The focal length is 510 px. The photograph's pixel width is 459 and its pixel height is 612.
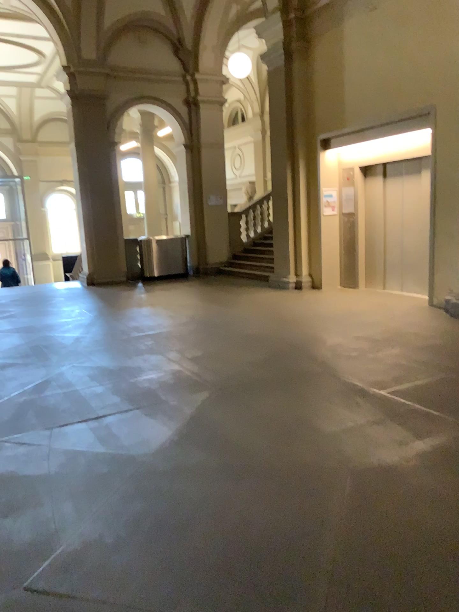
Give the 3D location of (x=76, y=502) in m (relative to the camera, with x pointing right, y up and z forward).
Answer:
(-0.77, -0.99, 2.56)

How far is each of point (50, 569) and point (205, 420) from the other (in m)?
1.57

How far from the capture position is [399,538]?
2.16 metres

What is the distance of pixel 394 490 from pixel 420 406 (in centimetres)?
119

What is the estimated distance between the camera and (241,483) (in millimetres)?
2668

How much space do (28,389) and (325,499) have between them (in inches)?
113

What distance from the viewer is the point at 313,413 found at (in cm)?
355

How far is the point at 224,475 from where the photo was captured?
9.02 ft

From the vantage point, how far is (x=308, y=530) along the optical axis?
7.32 feet

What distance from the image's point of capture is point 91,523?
93.1 inches

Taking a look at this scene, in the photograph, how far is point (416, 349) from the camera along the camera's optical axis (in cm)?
497

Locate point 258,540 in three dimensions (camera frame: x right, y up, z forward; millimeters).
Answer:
(119, -1012, 2182)

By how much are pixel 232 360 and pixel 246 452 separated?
1920 mm

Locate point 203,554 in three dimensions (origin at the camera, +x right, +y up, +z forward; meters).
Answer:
(-0.11, -1.03, 2.10)

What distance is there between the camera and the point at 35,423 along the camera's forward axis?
3.61m

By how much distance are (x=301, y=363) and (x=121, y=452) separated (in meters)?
2.12

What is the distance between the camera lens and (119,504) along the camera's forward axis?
251cm
